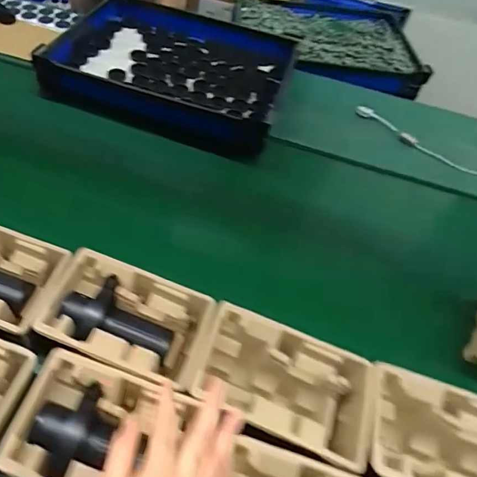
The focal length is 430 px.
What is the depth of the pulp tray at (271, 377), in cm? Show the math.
Endpoints: (206, 352), (371, 420)
True size ≈ 25.6 cm
Apparent size = √((371 - 206)² + (420 - 352)²) = 178 px
Depth = focal length × true size / apparent size = 430 × 25.6 / 178 = 61.8 cm
